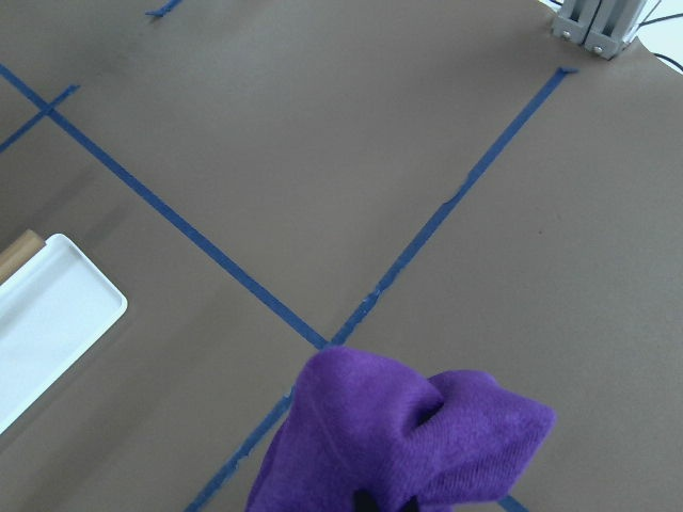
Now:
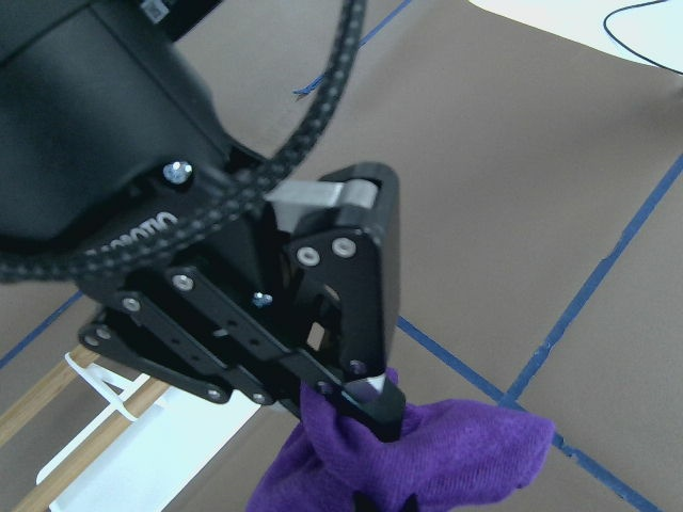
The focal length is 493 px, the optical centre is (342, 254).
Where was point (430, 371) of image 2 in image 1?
[256, 320]
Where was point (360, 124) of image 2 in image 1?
[215, 52]
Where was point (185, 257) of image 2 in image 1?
moved
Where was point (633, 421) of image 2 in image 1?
[449, 369]
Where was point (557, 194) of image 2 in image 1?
[409, 133]
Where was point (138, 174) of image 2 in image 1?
moved
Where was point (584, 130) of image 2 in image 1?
[446, 64]
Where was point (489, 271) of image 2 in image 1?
[329, 215]
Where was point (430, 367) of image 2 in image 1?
[257, 316]
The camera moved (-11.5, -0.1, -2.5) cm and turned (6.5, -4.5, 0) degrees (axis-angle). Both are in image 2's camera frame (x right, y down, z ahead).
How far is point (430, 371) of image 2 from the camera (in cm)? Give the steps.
Match in image 1: (256, 320)
Lens distortion: small
With the camera's turn undone = (256, 320) rotated by (-6.5, 4.5, 0) degrees = (294, 377)
Parallax in x = 294 - 430 = -136 px
Pixels from centre = 294 - 342 = -48 px
Depth = (focal length · move right - pixels from centre · move ahead) / parallax = (493 · (-11.5) - (-48) · (-2.5)) / (-136) = (-5669.5 - 120) / (-136) = -5789.5 / (-136) = 42.6 cm
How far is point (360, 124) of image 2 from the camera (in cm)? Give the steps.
Match in image 1: (215, 52)
Lens distortion: small
With the camera's turn undone = (215, 52) rotated by (-6.5, 4.5, 0) degrees = (260, 117)
Parallax in x = 260 - 360 = -100 px
Pixels from centre = 260 - 342 = -82 px
Depth = (focal length · move right - pixels from centre · move ahead) / parallax = (493 · (-11.5) - (-82) · (-2.5)) / (-100) = (-5669.5 - 205) / (-100) = -5874.5 / (-100) = 58.7 cm
